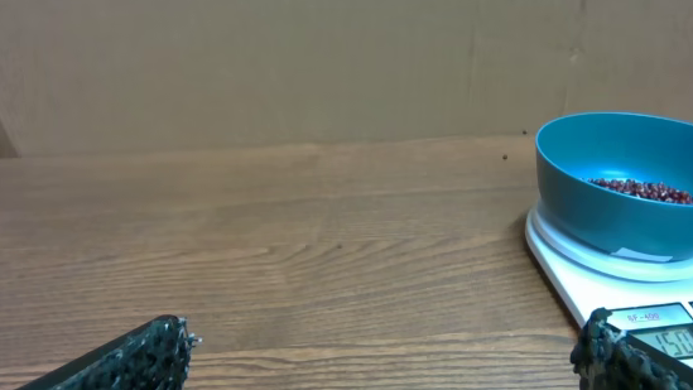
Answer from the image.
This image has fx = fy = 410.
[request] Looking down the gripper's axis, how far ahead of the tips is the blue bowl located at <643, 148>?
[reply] I'd say 0.300 m.
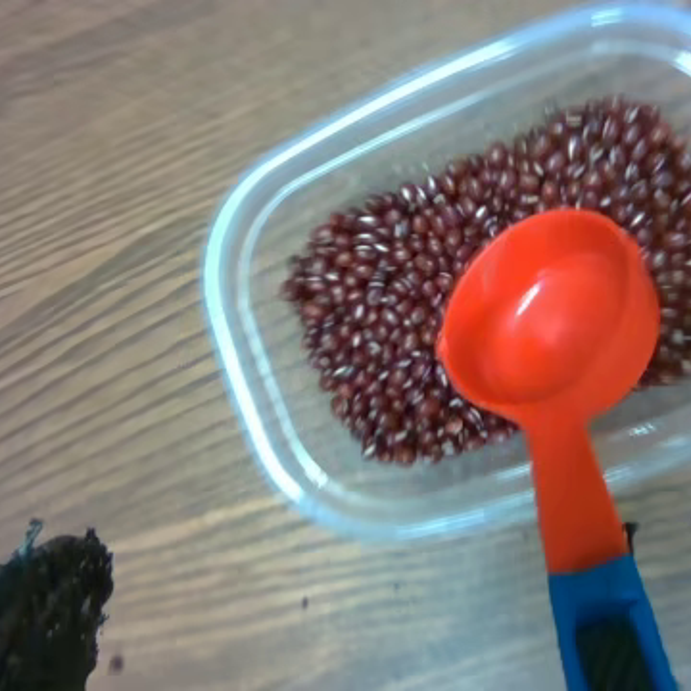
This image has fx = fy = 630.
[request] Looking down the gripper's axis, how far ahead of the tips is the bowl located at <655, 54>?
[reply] I'd say 0.110 m.
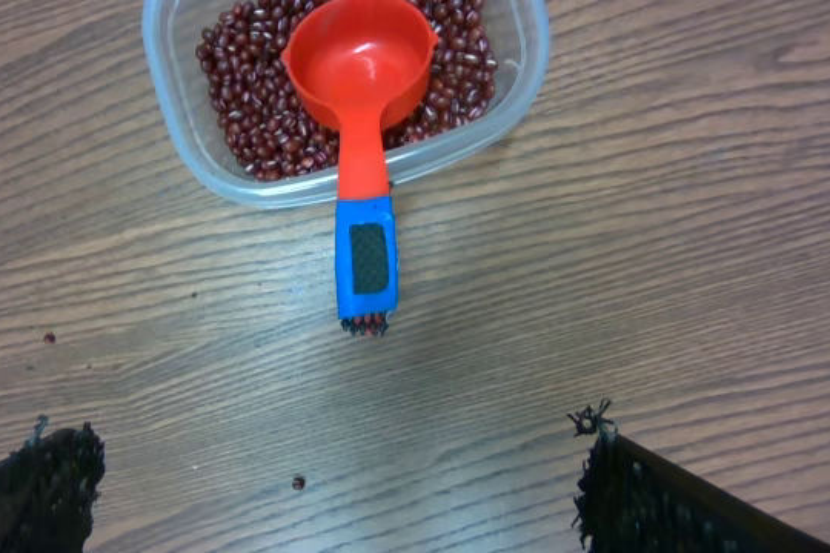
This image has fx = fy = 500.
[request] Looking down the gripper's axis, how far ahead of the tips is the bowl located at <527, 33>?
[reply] I'd say 0.151 m.
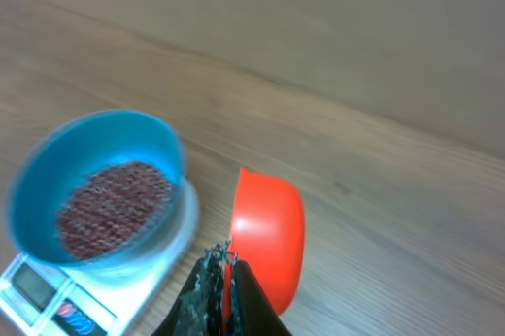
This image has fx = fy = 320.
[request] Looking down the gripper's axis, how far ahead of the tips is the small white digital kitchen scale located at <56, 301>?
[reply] I'd say 0.155 m.
